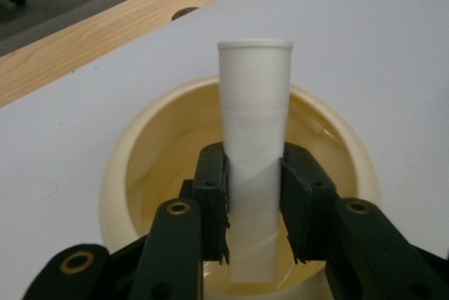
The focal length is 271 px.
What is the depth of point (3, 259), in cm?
16.9
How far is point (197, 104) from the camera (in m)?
0.121
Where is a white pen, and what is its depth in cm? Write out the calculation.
Pixel: (256, 155)
Edges: (254, 40), (254, 282)
Span in pixels = 282 - 40 = 242 px
Actual span: about 8.0 cm
Distance from the camera = focal length * actual span / span in pixels = 271 * 8.0 / 242 = 9.0 cm
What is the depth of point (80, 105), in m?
0.230
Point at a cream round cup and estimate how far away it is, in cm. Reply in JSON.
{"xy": [147, 150], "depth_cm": 11.0}
